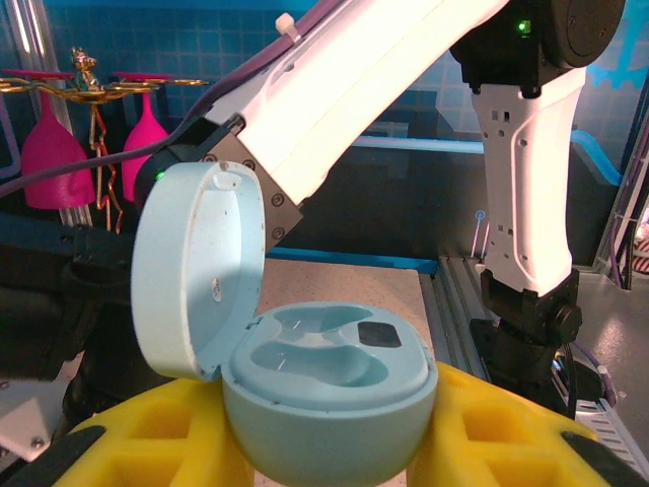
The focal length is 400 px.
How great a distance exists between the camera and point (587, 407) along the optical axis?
42.1cm

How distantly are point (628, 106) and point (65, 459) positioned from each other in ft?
2.604

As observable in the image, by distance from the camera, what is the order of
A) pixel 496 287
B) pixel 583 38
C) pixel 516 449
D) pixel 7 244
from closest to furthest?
pixel 516 449 → pixel 7 244 → pixel 583 38 → pixel 496 287

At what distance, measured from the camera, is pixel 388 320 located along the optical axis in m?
0.091

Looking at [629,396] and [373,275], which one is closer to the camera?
[629,396]

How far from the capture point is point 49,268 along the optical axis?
0.164 m

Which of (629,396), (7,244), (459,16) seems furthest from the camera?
(629,396)

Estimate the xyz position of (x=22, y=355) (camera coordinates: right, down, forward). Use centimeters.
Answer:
(-12.6, 4.7, 16.4)

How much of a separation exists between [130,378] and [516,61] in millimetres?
299

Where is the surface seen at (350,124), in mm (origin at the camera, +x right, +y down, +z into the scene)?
(13, -61, 202)

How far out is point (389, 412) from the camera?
6.5 centimetres

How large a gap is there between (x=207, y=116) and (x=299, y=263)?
1.717ft

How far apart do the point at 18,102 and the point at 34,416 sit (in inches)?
26.40

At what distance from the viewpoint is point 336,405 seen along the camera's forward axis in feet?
0.212

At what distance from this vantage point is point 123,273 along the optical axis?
0.577 ft

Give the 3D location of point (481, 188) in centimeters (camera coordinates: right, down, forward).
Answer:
(27.4, -9.6, 68.9)

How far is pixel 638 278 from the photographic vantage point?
2.240 ft

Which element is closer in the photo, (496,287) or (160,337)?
(160,337)

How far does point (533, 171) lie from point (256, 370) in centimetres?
29.9

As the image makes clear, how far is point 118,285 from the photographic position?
173 millimetres

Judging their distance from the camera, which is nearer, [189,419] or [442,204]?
[189,419]

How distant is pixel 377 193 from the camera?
2.351ft

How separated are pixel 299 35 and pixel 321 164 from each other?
0.065m
